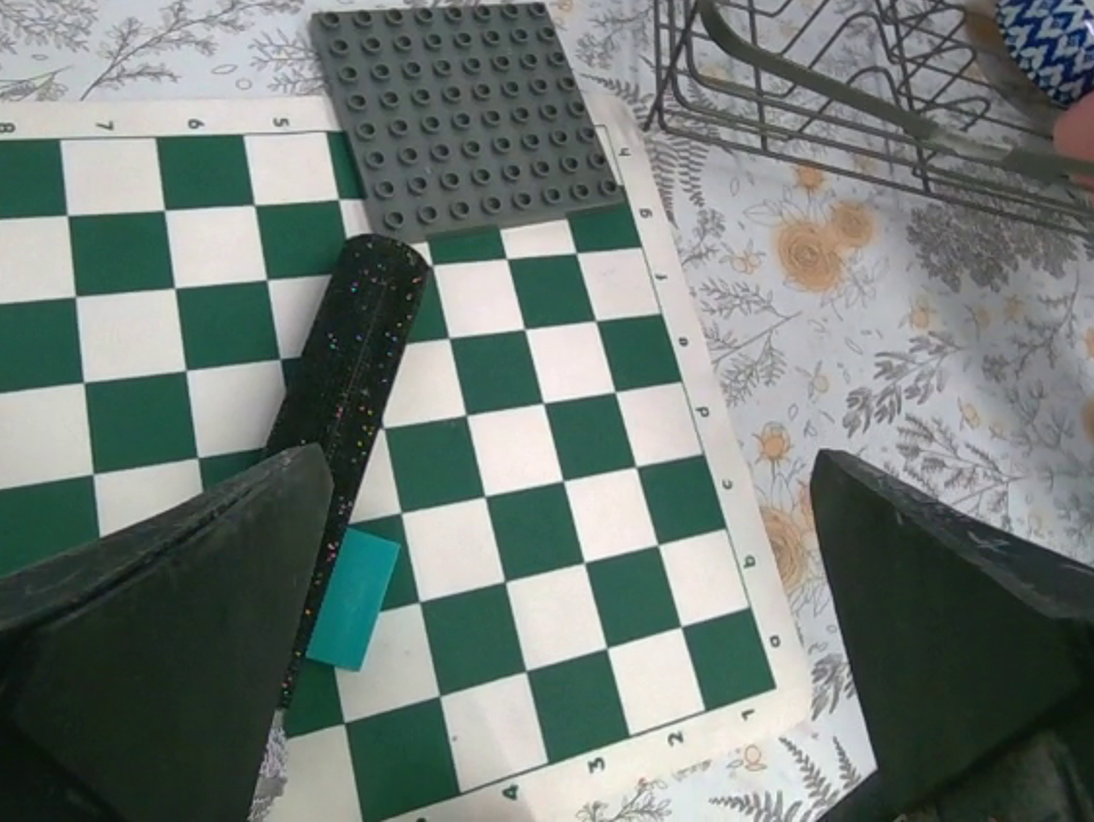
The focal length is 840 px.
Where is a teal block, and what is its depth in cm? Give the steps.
Position in the image: (353, 598)
Edges: (332, 665), (375, 536)
Size in the image = sqrt((375 - 332)**2 + (665 - 536)**2) = 136 px
Real size ~ 5.0 cm
Distance = focal length * real size / size in the image = 840 * 5.0 / 136 = 30.9 cm
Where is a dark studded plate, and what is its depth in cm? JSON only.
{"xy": [468, 119], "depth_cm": 41.5}
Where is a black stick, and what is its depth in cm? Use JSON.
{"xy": [353, 376], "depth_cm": 32.5}
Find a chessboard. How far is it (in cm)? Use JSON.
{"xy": [524, 474], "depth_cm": 37.3}
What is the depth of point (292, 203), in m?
0.38
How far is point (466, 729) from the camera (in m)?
0.33
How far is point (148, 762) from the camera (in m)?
0.09
